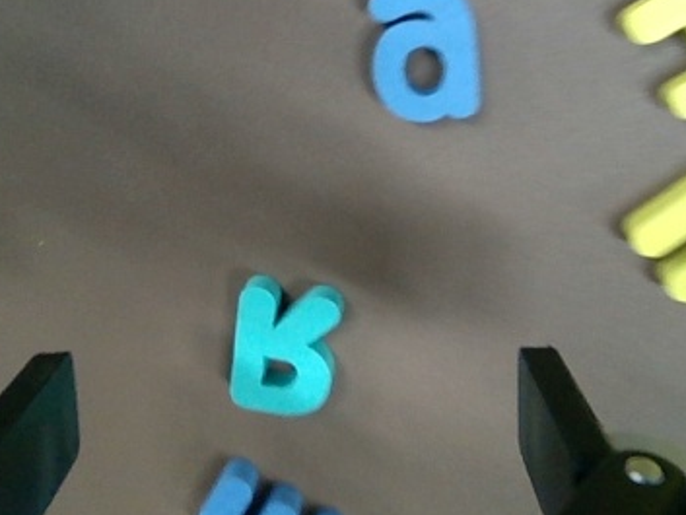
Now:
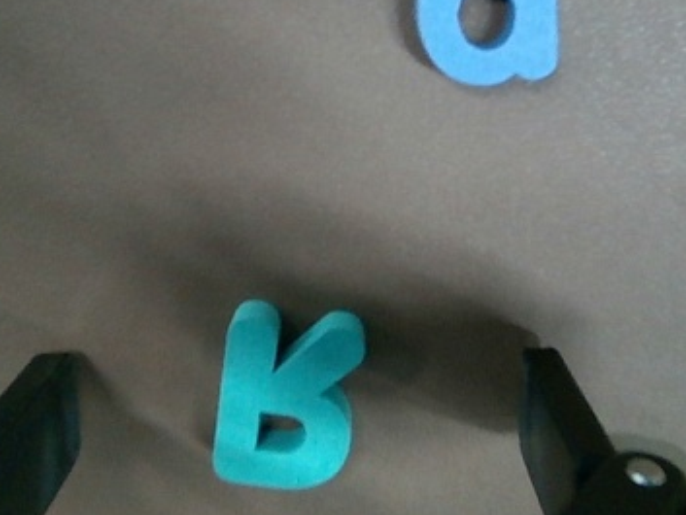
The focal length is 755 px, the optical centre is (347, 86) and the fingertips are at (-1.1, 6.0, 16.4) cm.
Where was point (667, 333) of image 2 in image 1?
[576, 310]
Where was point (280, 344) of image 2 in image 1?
[278, 308]
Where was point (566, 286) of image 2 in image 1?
[496, 272]
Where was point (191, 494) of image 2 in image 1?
[214, 416]
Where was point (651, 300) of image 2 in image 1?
[563, 284]
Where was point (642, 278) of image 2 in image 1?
[555, 267]
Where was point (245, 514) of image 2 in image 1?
[255, 432]
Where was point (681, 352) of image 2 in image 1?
[588, 325]
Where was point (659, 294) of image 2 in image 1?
[569, 280]
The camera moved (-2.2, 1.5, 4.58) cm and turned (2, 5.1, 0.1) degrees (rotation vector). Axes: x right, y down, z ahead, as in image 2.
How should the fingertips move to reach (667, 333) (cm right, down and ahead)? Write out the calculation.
Same point in image 1: (576, 310)
Lens distortion: small
Without the rotation = (576, 310) rotated by (-2, -5.1, -0.1) degrees = (507, 333)
Disparity in x = 507 − 667 = -160 px
Pixels from centre = 507 − 347 = 160 px
Depth = (focal length × move right − pixels from centre × move ahead) / disparity = (755 × (-2.2) − 160 × 4.58) / (-160) = (-1661 − 732.8) / (-160) = -2393.8 / (-160) = 15.0 cm
Right of the camera = (x − centre x) × depth / focal length = (667 − 347) × 15.0 / 755 = 6.4 cm
Down from the camera = (y − centre y) × depth / focal length = (333 − 86) × 15.0 / 755 = 4.9 cm
From the fingertips = (right, down, depth) − fingertips = (6.4, 4.9, 15.0) − (-1.1, 6.0, 16.4) = (7.5, -1.1, -1.4) cm
Between the fingers? no
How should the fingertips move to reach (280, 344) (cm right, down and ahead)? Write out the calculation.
Same point in image 1: (278, 308)
Lens distortion: small
Without the rotation = (278, 308) rotated by (-2, -5.1, -0.1) degrees = (209, 340)
Disparity in x = 209 − 280 = -71 px
Pixels from centre = 209 − 347 = -138 px
Depth = (focal length × move right − pixels from centre × move ahead) / disparity = (755 × (-2.2) − (-138) × 4.58) / (-71) = (-1661 − (-632.04)) / (-71) = -1028.96 / (-71) = 14.5 cm
Right of the camera = (x − centre x) × depth / focal length = (280 − 347) × 14.5 / 755 = -1.3 cm
Down from the camera = (y − centre y) × depth / focal length = (344 − 86) × 14.5 / 755 = 5.0 cm
From the fingertips = (right, down, depth) − fingertips = (-1.3, 5.0, 14.5) − (-1.1, 6.0, 16.4) = (-0.2, -1.0, -1.9) cm
Between the fingers? maybe
